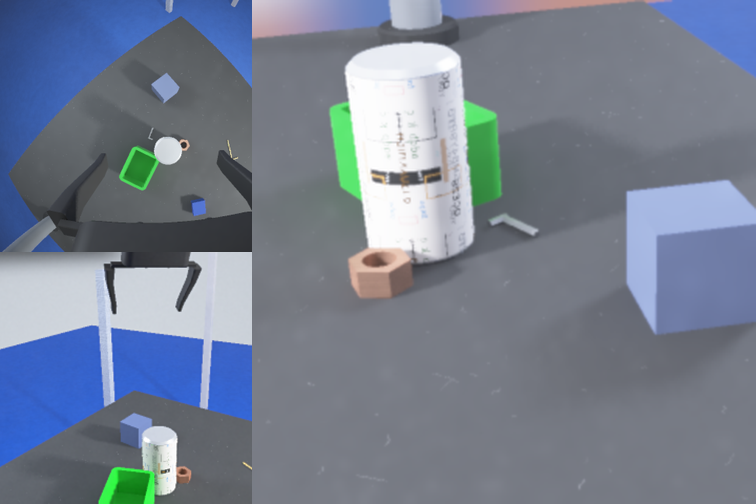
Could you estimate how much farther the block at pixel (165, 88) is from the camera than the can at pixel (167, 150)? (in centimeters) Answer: The block at pixel (165, 88) is farther by 7.5 cm.
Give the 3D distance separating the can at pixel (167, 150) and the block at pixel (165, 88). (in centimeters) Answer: They're about 18.1 cm apart.
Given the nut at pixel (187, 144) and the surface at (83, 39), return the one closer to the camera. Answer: The nut at pixel (187, 144) is closer to the camera.
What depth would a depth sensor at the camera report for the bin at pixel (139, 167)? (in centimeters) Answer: Depth: 49.8 cm.
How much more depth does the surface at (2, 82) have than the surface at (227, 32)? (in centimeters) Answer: The surface at (2, 82) is 51.2 cm farther back.
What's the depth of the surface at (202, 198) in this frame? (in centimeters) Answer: The surface at (202, 198) sits about 45.4 cm away.
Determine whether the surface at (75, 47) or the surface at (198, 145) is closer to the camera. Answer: the surface at (198, 145)
